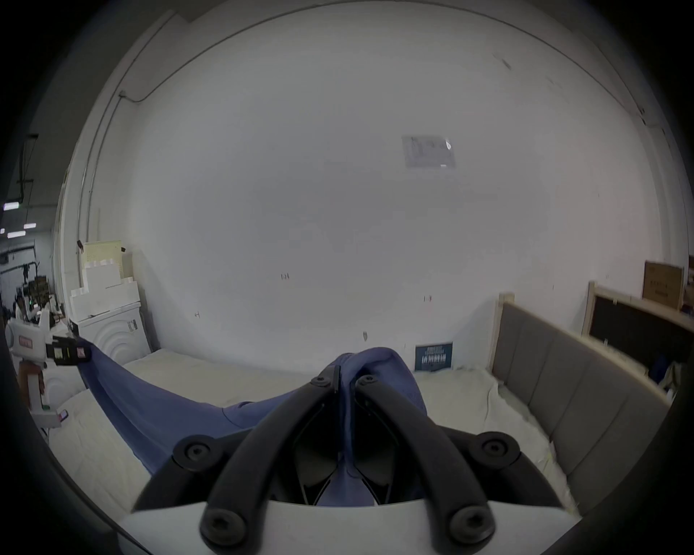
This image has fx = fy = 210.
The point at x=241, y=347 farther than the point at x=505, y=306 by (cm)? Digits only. 31.8
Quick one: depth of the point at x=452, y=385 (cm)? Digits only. 66.7
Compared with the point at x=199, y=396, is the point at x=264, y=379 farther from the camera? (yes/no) yes
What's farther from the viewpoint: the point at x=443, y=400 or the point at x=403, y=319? point at x=403, y=319
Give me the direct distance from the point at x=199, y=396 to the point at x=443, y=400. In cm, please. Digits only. 98.2
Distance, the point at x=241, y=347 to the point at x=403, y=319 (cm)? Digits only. 84.8
